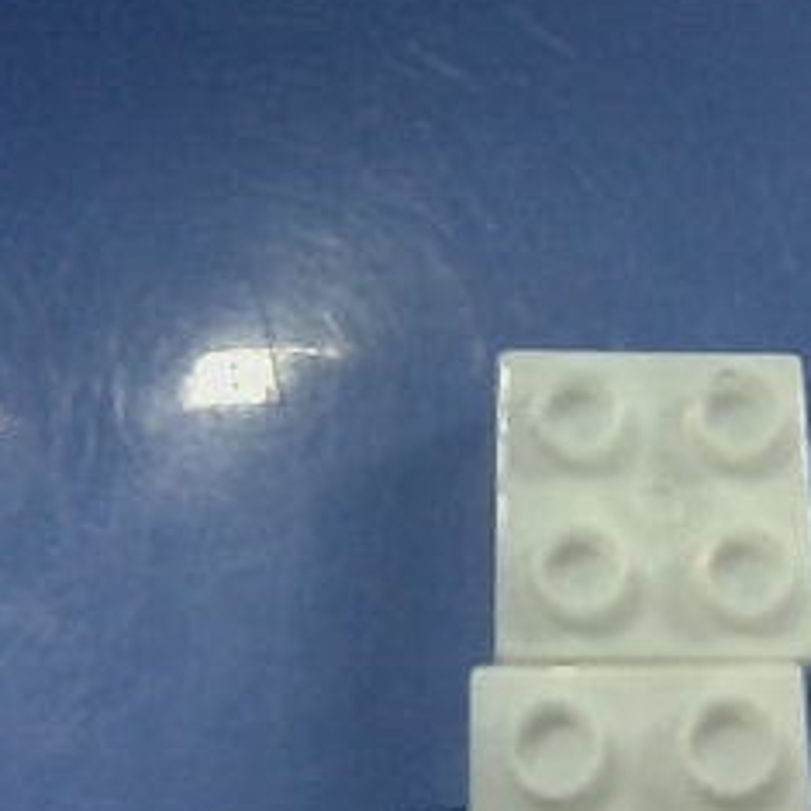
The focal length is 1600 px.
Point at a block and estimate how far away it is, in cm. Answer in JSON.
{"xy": [657, 471], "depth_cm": 15.9}
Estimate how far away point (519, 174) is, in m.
0.196
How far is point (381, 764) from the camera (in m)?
0.168
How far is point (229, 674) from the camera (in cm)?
17.1
